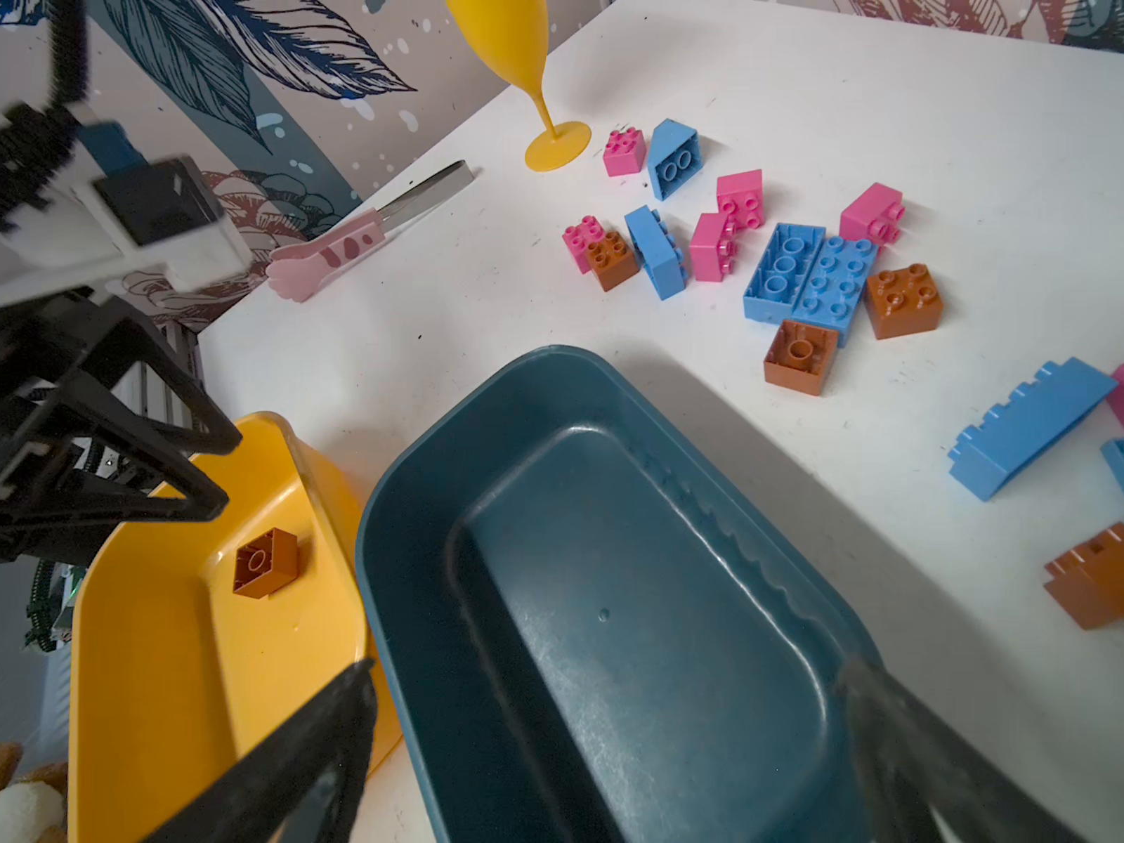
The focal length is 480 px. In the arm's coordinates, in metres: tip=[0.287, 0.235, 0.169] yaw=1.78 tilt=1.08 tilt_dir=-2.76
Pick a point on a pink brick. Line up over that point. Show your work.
Pink brick: pixel (738, 188)
Spot straight below the gripper: (711, 721)
Offset right in the picture ≈ 0.062 m
Offset up in the picture ≈ 0.301 m
Picture right, in the arm's axes = (cos(yaw), sin(yaw)) = (cos(1.78), sin(1.78)) = (-0.208, 0.978)
Picture up, in the arm's axes = (-sin(yaw), cos(yaw)) = (-0.978, -0.208)
Move = offset right * picture right + offset up * picture up = 0.062 * (-0.208, 0.978) + 0.301 * (-0.978, -0.208) = (-0.307, -0.002) m
New position = tip + move = (0.287, 0.235) + (-0.307, -0.002) = (-0.020, 0.233) m
Length of the move = sqrt((-0.307)^2 + (-0.002)^2) = 0.307 m
Lined up already (within 0.02 m)? 0.307 >= 0.02, so no
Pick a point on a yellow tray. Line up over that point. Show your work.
Yellow tray: pixel (195, 662)
Spot straight below the gripper: (711, 721)
Offset right in the picture ≈ -0.333 m
Offset up in the picture ≈ 0.038 m
Picture right, in the arm's axes = (cos(yaw), sin(yaw)) = (cos(1.78), sin(1.78)) = (-0.208, 0.978)
Picture up, in the arm's axes = (-sin(yaw), cos(yaw)) = (-0.978, -0.208)
Move = offset right * picture right + offset up * picture up = -0.333 * (-0.208, 0.978) + 0.038 * (-0.978, -0.208) = (0.032, -0.334) m
New position = tip + move = (0.287, 0.235) + (0.032, -0.334) = (0.319, -0.099) m
Length of the move = sqrt(0.032^2 + (-0.334)^2) = 0.336 m
Lined up already (within 0.02 m)? 0.336 >= 0.02, so no
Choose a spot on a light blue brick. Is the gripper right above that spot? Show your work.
Light blue brick: pixel (794, 241)
Spot straight below the gripper: (711, 721)
Offset right in the picture ≈ 0.089 m
Offset up in the picture ≈ 0.250 m
Picture right, in the arm's axes = (cos(yaw), sin(yaw)) = (cos(1.78), sin(1.78)) = (-0.208, 0.978)
Picture up, in the arm's axes = (-sin(yaw), cos(yaw)) = (-0.978, -0.208)
Move = offset right * picture right + offset up * picture up = 0.089 * (-0.208, 0.978) + 0.250 * (-0.978, -0.208) = (-0.263, 0.035) m
New position = tip + move = (0.287, 0.235) + (-0.263, 0.035) = (0.024, 0.270) m
Length of the move = sqrt((-0.263)^2 + 0.035^2) = 0.265 m
Lined up (within 0.02 m)? 0.265 >= 0.02, so no
